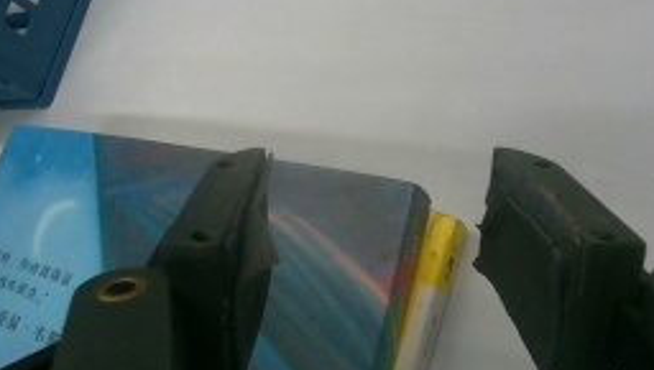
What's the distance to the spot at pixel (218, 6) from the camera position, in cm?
24.5
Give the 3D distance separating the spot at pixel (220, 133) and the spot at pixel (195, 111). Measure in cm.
1.9
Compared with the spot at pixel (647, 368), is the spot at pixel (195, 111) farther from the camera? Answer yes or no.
yes
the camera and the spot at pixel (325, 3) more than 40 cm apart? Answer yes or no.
no
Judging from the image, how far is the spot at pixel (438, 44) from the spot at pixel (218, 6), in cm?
10.7
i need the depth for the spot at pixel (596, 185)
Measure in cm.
15.4
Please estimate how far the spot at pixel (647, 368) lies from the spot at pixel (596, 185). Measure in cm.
9.8
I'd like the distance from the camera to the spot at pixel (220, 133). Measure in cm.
21.8
